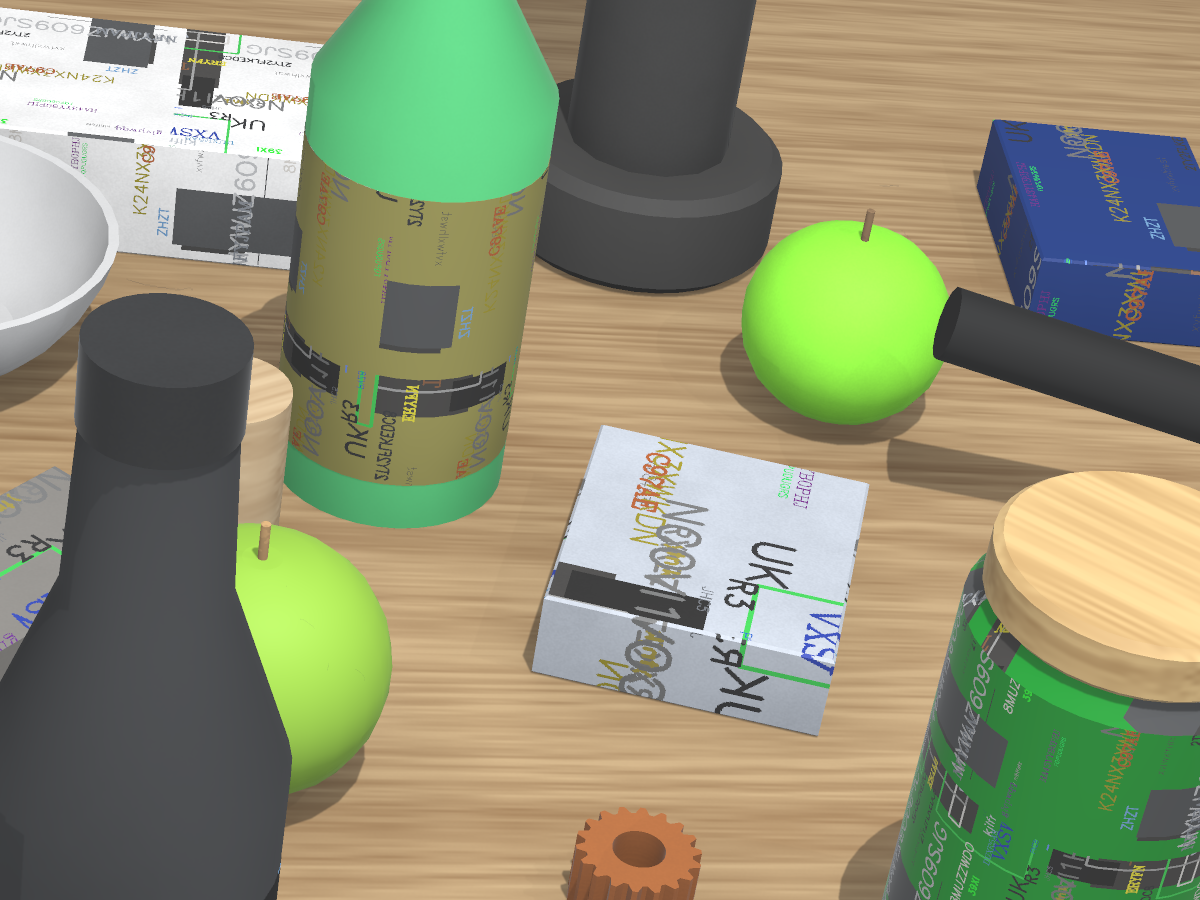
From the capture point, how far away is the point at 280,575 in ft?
2.547

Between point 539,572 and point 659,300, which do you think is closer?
point 539,572

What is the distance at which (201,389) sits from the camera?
54.1 cm

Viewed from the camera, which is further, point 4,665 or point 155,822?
point 4,665

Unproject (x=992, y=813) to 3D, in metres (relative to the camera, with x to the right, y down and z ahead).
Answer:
(0.088, 0.082, 0.716)

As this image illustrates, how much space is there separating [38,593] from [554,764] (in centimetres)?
14.1

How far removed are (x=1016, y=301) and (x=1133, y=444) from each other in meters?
0.080

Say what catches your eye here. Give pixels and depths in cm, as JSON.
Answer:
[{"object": "box", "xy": [1097, 227], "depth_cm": 105.6}]

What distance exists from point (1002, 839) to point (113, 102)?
16.71 inches

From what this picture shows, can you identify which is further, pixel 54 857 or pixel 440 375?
pixel 440 375

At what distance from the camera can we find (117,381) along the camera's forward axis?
0.539m

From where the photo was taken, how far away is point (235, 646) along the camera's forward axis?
58.1 cm

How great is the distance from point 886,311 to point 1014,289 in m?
0.126

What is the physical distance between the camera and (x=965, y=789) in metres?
0.722

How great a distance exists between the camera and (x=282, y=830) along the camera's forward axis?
1.994 feet

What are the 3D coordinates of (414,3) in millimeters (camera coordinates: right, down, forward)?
(-49, -117, 837)

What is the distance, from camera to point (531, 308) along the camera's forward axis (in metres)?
1.017

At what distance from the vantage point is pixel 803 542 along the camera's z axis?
886 mm
